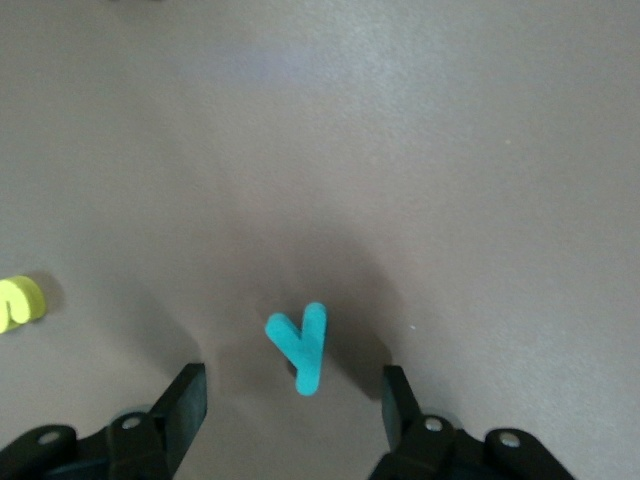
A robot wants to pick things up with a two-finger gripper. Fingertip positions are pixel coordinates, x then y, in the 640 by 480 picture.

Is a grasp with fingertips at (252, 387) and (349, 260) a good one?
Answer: No

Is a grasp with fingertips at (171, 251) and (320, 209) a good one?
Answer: No

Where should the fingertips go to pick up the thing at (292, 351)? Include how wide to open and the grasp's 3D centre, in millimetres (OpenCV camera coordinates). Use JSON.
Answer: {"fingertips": [[217, 359], [388, 339]], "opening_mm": 68, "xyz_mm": [-8, 43, 152]}

